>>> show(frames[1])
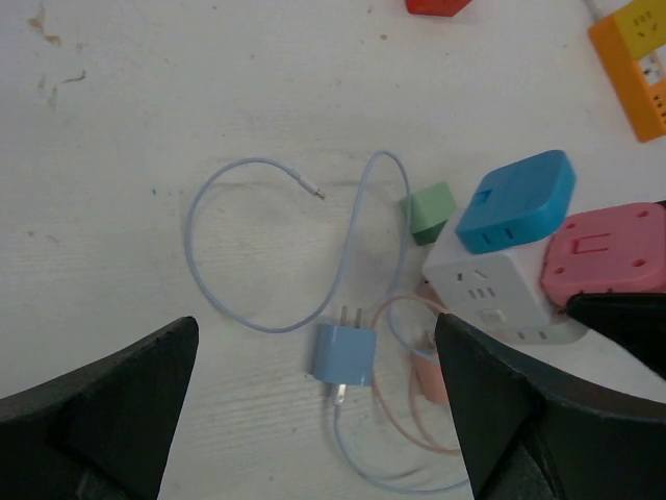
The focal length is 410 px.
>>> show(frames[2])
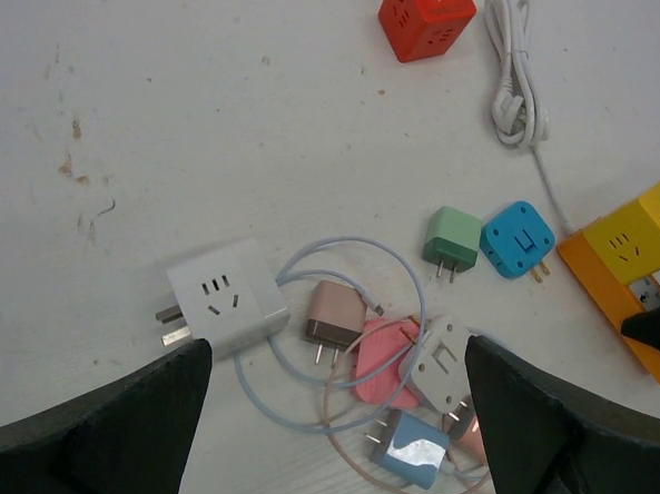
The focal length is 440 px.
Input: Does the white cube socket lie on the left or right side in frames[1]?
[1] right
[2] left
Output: 1
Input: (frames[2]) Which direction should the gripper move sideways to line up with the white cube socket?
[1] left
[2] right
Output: 1
